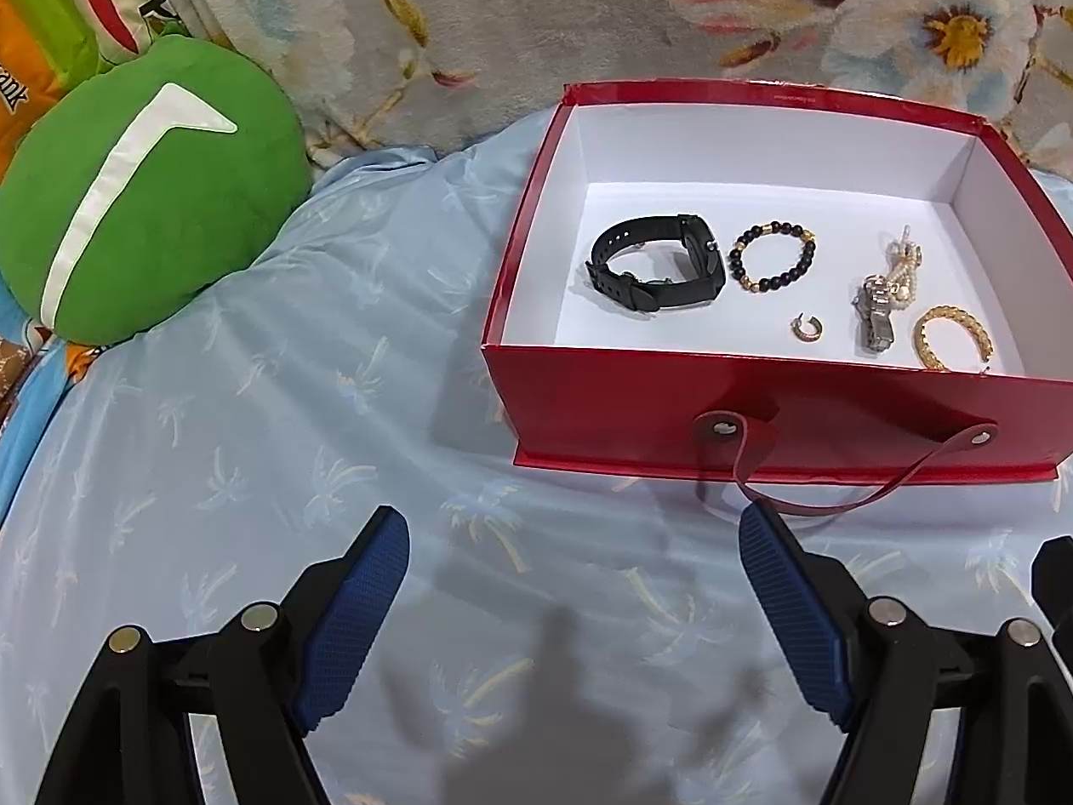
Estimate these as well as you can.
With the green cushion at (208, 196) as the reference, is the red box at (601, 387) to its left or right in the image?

Right.

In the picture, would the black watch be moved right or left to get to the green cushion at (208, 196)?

Left.

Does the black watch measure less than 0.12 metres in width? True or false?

True.

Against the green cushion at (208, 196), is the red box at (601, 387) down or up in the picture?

Down.

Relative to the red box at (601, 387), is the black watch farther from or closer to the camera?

Farther.

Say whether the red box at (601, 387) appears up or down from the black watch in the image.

Down.

